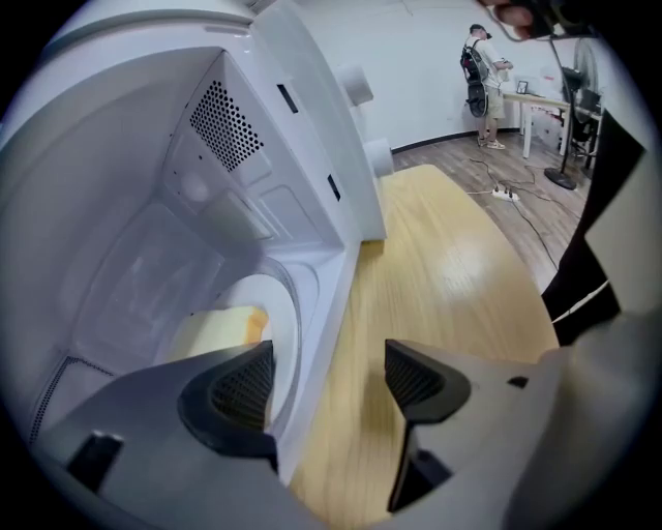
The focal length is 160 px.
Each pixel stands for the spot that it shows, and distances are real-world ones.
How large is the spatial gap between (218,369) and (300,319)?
0.084 m

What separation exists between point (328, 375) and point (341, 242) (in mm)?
131

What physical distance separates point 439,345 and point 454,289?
2.26 inches

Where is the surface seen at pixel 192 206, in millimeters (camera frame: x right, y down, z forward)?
(-177, -74, 155)

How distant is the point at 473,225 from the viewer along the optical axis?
155mm

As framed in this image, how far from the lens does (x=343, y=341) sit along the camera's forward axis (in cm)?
15.1

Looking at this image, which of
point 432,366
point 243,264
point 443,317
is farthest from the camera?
point 243,264

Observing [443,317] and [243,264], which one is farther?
[243,264]

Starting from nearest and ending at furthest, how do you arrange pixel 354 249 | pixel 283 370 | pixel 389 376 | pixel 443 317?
pixel 389 376 → pixel 283 370 → pixel 443 317 → pixel 354 249

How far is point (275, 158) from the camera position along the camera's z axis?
9.0 centimetres

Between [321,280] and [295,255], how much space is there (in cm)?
5.1

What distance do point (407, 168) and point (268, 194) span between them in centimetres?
218.4

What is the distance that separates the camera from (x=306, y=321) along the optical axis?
12.4 centimetres

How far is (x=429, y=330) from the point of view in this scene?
122mm

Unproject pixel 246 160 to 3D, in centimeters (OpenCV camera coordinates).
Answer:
(-6.1, -7.5, 9.3)

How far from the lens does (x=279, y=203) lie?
0.123 m

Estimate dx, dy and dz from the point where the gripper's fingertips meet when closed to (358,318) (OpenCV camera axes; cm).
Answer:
(2.1, 0.4, 4.9)

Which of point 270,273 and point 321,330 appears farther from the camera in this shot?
point 270,273

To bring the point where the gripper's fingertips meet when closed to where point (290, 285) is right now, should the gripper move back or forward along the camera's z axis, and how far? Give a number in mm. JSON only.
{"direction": "forward", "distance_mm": 40}

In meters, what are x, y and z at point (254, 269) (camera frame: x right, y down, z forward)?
(-0.099, 0.007, 0.193)

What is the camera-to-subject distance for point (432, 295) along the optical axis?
0.454 feet

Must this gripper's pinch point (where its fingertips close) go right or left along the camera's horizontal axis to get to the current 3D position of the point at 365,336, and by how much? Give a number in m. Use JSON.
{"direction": "right", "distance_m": 0.027}

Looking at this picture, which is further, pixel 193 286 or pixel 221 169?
pixel 193 286

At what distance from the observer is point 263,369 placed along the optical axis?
7.2 cm

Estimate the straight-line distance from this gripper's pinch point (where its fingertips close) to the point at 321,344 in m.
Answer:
0.018

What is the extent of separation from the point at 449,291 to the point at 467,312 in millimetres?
26

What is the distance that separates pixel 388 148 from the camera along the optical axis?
0.407 feet
